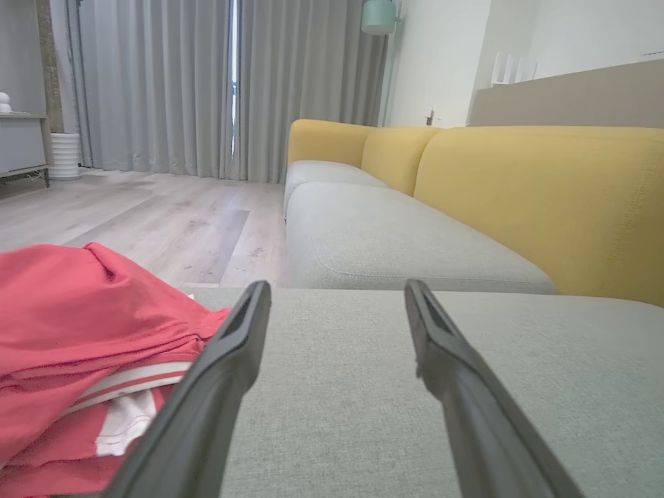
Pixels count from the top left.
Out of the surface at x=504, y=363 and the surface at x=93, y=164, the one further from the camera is the surface at x=93, y=164.
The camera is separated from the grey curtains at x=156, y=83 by 3.26 metres.
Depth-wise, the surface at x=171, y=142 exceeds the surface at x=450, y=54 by 1.34 metres.
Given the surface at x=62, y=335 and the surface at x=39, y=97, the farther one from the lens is the surface at x=39, y=97.
